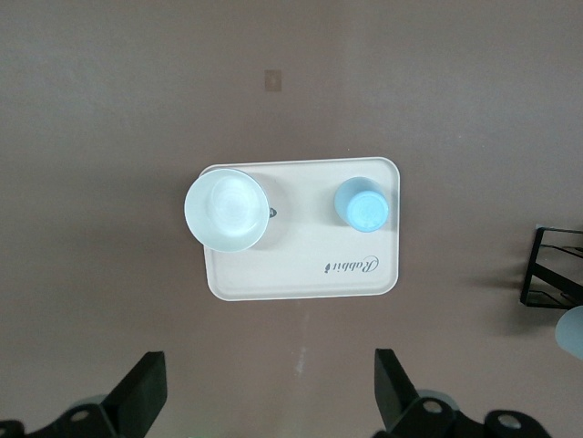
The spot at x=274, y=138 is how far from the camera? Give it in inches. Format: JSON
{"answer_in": 21}
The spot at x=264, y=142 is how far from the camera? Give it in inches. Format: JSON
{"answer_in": 21}
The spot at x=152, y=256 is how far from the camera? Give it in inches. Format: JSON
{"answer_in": 23}
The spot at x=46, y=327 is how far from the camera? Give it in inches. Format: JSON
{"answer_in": 24}
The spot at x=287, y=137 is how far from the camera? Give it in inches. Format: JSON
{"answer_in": 21}
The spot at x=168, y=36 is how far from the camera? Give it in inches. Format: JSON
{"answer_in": 20}
